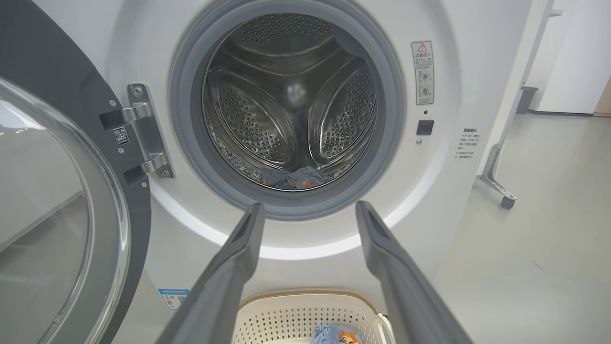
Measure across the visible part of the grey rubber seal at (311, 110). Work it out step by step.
Physical size ≈ 31.5 cm
Endpoints: (171, 110), (405, 110)
Size in pixels = 405 - 171 = 234 px
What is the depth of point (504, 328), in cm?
62.2
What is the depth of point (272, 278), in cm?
46.1
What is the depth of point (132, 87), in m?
0.295
